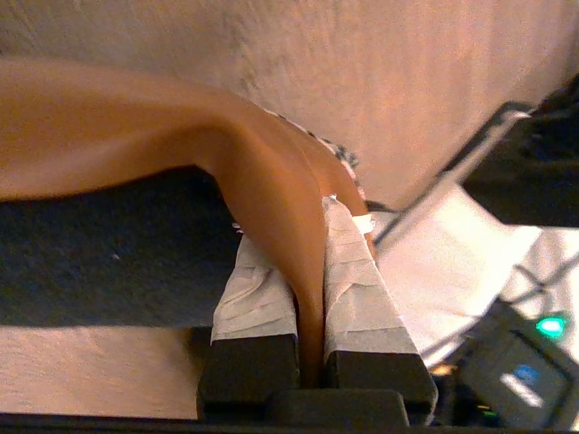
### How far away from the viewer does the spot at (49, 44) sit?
0.502m.

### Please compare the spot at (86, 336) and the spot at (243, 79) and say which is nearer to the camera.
The spot at (86, 336).

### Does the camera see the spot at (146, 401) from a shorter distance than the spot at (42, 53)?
No.

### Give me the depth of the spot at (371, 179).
1.083m.

